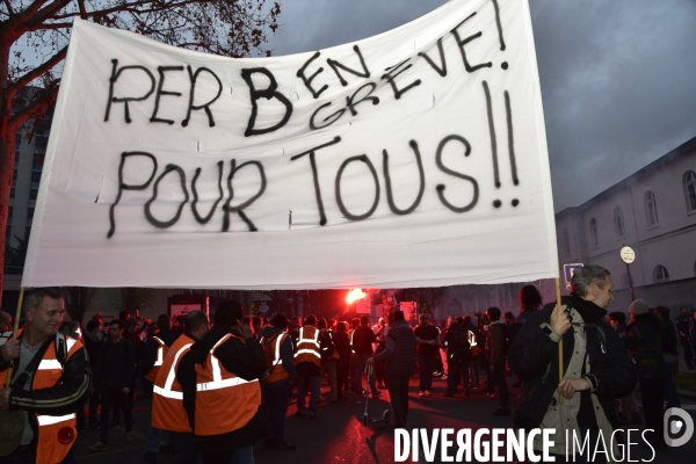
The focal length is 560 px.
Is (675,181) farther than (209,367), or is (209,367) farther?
(675,181)

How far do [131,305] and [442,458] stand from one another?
115ft

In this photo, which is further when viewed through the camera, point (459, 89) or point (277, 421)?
point (277, 421)

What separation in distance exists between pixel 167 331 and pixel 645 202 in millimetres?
32208

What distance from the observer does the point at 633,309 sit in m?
7.62

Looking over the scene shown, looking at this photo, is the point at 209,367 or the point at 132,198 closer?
the point at 132,198

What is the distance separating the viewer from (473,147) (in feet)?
10.5

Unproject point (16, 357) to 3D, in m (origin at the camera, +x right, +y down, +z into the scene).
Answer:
(-1.82, 0.69, 3.09)

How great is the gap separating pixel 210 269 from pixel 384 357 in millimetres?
6314

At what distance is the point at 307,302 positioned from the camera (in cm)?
6031

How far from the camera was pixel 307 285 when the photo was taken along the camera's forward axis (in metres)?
3.13

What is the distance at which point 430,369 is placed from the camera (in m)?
14.1

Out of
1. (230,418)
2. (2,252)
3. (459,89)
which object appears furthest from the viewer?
(2,252)

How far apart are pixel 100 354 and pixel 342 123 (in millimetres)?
7008

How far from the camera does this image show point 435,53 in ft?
11.4

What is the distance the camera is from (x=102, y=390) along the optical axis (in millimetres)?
8648

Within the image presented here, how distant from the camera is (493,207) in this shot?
3.05 m

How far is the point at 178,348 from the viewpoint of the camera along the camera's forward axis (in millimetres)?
4574

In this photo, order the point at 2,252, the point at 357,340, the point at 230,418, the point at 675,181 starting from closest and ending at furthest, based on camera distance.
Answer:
1. the point at 230,418
2. the point at 2,252
3. the point at 357,340
4. the point at 675,181

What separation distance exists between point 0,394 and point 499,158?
2996mm

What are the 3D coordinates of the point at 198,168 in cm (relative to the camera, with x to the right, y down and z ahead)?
(-92, -39, 347)

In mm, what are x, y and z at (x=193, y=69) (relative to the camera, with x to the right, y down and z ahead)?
(-1024, -1078, 3707)

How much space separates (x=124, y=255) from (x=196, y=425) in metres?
1.48
